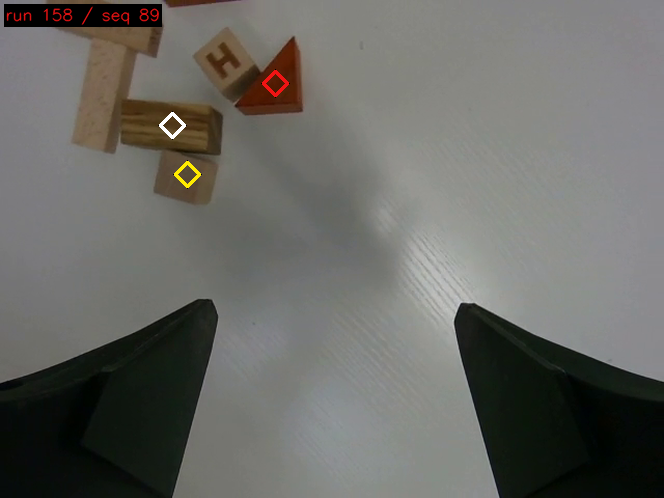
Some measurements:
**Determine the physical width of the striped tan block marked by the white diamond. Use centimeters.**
Close to 3.1 centimeters.

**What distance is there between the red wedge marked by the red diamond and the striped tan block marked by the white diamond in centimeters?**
~7.4 centimeters

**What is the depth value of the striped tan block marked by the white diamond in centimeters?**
Approximately 26.7 centimeters.

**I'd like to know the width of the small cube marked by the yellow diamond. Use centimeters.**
Looks like 3.8 centimeters.

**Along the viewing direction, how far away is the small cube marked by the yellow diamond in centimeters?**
That's 27.2 centimeters.

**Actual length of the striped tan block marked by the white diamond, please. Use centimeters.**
6.4 centimeters.

